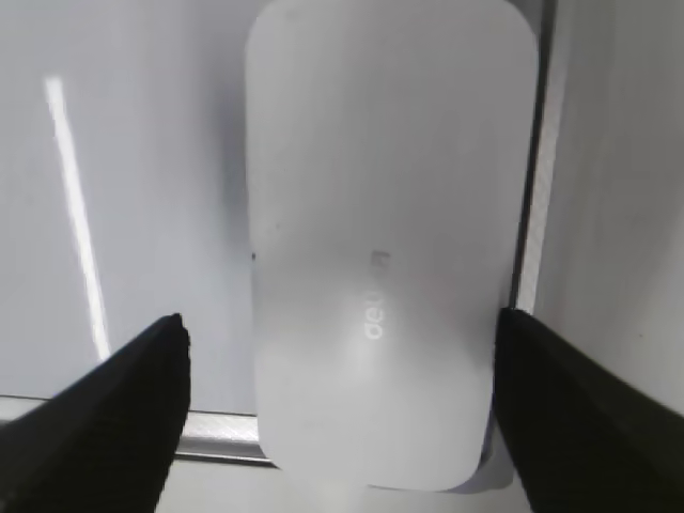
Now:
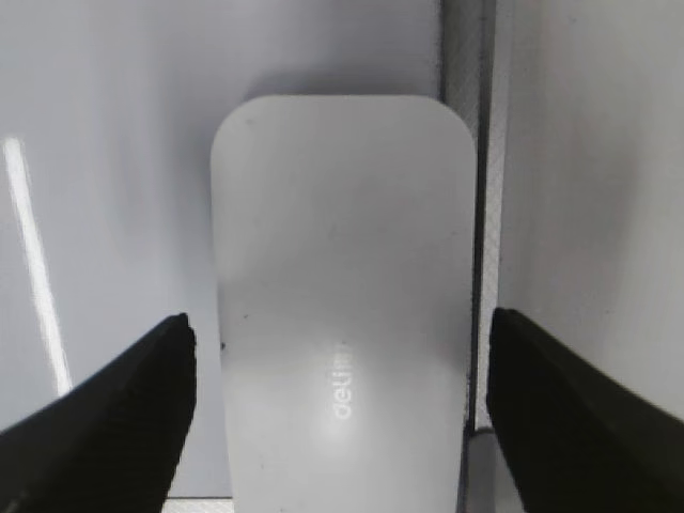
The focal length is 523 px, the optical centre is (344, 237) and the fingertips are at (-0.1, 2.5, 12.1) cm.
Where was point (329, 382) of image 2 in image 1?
[362, 300]
